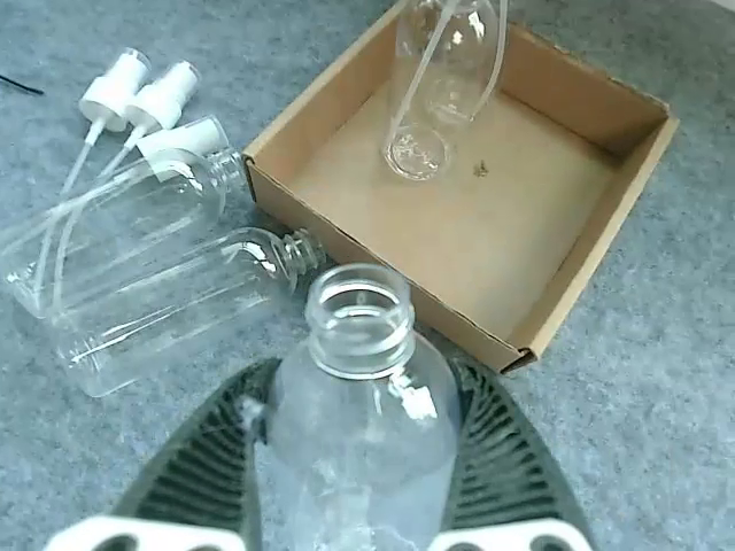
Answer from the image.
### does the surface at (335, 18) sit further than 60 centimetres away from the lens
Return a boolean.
False

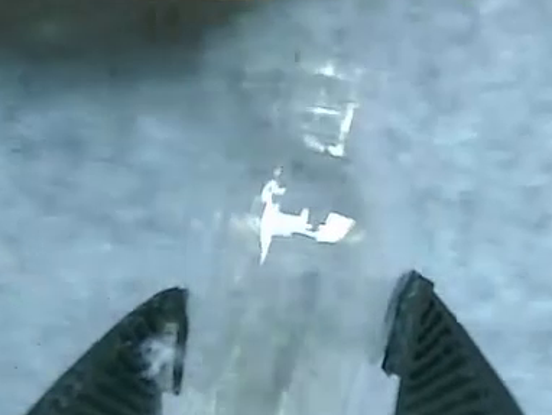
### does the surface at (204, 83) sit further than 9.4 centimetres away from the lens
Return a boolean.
True

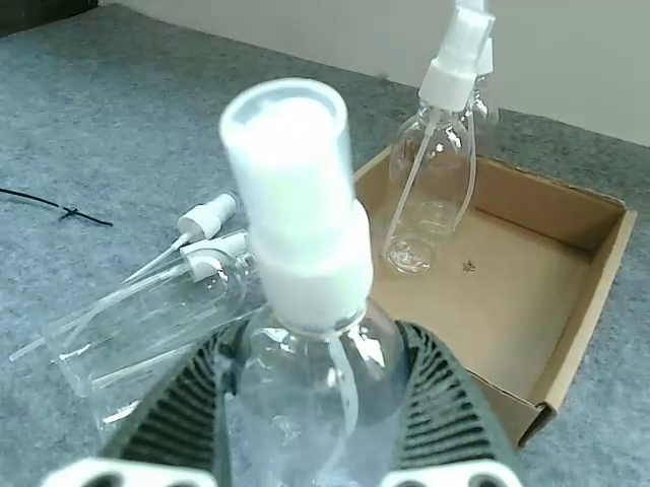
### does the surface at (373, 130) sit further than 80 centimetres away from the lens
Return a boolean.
False

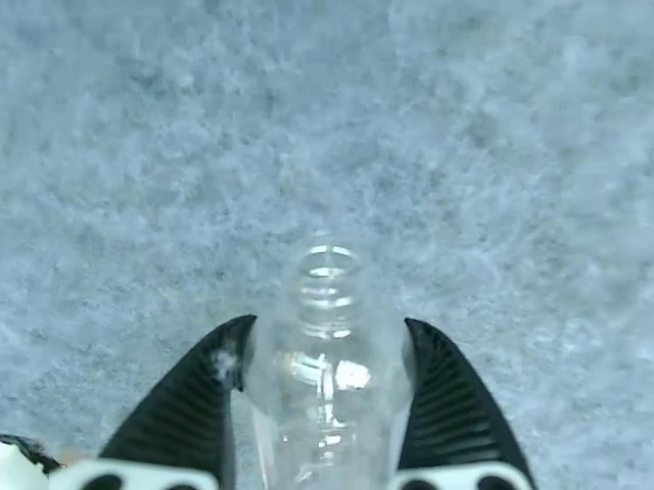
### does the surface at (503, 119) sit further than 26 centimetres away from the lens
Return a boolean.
False

